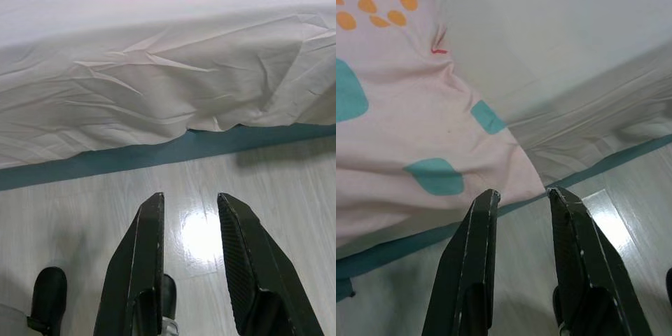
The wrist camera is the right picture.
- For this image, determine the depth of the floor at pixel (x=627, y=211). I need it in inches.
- 26.5 inches
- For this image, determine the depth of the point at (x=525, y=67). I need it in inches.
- 11.8 inches
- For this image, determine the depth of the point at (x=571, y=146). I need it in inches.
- 15.5 inches
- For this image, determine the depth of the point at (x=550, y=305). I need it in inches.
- 25.1 inches
